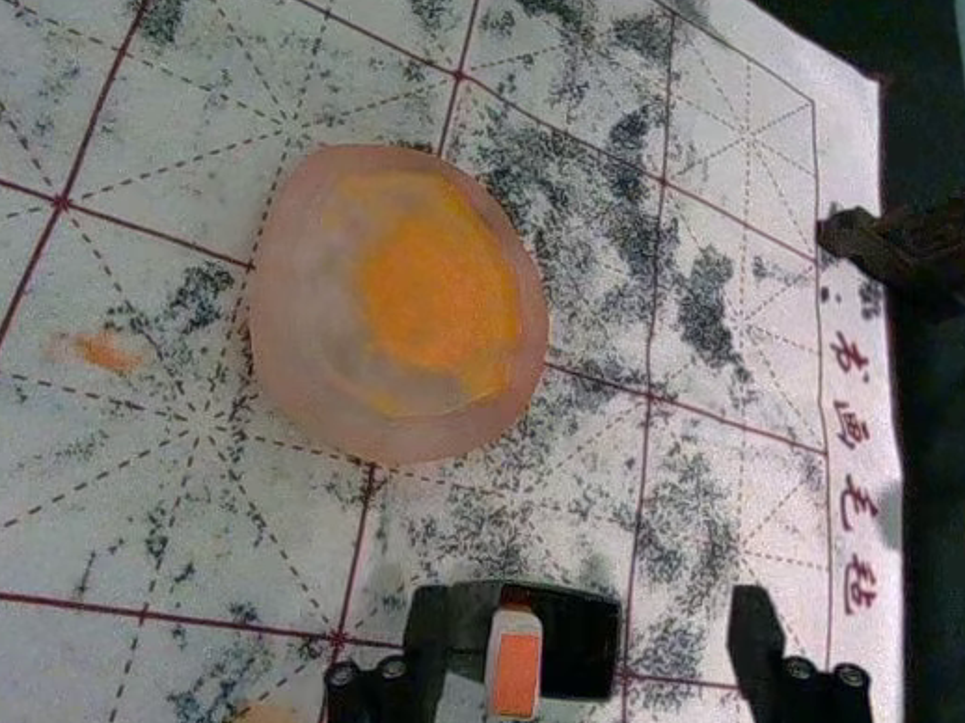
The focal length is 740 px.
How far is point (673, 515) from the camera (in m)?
0.275
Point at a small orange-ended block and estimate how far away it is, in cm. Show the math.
Pixel: (516, 630)
Opposite edges: (510, 718), (516, 608)
Size in the image = √((516 - 510)² + (718 - 608)²) = 110 px
Real size ≈ 2.2 cm
Depth = focal length · real size / size in the image = 740 · 2.2 / 110 = 14.8 cm
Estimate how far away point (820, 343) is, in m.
0.347
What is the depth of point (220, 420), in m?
0.203
